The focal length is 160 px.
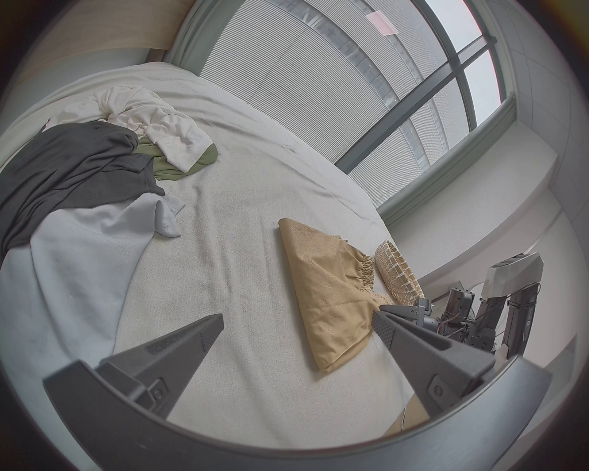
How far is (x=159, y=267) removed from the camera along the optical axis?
144 millimetres

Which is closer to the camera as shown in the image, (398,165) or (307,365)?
(307,365)

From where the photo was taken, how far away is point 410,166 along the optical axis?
1.37 meters

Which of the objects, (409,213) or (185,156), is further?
(409,213)

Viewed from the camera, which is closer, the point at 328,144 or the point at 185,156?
the point at 185,156

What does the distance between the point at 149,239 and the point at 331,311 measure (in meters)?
0.25

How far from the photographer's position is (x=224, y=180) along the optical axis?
0.29 metres

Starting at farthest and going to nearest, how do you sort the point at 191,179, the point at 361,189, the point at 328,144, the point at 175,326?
the point at 361,189
the point at 328,144
the point at 191,179
the point at 175,326

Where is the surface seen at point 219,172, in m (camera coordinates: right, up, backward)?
(-0.149, 0.126, -0.288)

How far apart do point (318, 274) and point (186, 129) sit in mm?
366

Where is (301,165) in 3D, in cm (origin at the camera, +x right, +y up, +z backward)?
(3.2, 29.0, -61.8)

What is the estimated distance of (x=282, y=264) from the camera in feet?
0.89

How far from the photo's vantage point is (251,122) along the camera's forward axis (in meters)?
0.58

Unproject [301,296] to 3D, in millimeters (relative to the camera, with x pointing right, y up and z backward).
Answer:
(11, -90, -227)

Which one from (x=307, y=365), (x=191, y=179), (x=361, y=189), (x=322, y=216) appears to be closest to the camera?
(x=307, y=365)

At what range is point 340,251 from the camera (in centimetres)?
34.6

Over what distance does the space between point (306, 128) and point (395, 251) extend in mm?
1096

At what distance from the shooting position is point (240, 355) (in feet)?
0.48

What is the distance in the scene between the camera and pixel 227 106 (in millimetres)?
527

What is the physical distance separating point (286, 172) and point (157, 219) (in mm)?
396

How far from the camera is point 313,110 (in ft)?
3.29

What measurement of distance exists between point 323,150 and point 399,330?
1.47 metres

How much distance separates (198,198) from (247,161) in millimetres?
198
